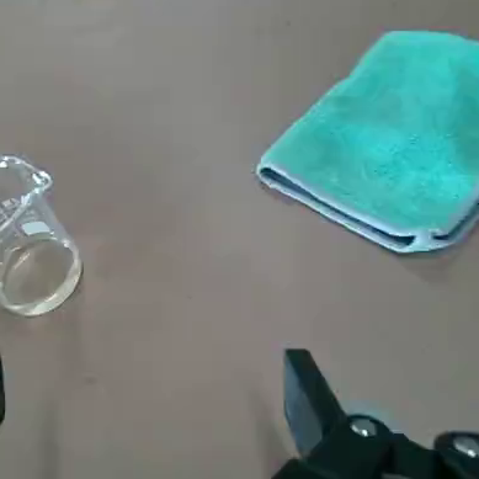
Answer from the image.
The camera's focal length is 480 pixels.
fingertip-to-green cloth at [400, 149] distance:
0.188 m
